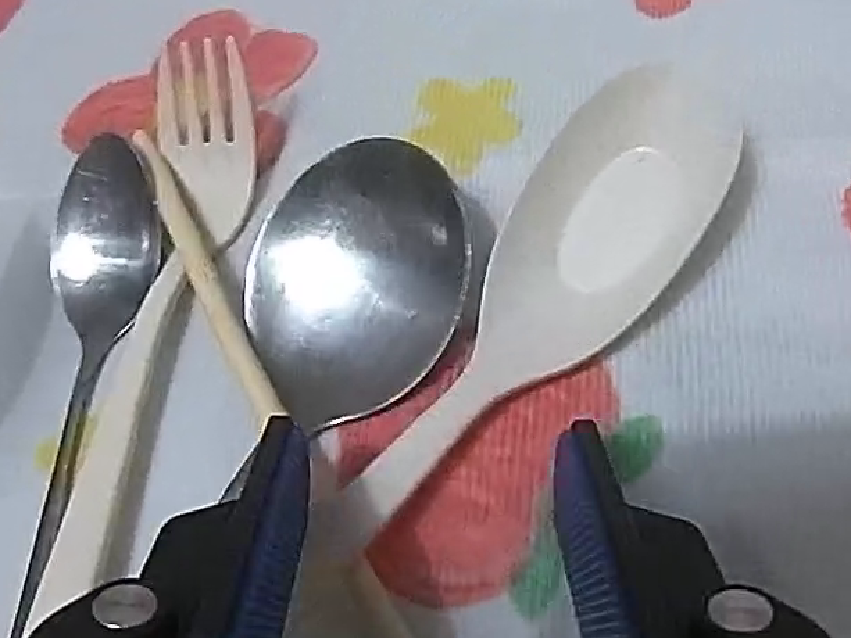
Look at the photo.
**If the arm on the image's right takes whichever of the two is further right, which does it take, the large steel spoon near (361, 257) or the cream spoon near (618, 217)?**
The cream spoon

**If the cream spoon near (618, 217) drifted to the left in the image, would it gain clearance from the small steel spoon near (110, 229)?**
No

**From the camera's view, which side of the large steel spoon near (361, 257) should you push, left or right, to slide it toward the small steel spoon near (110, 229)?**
Right

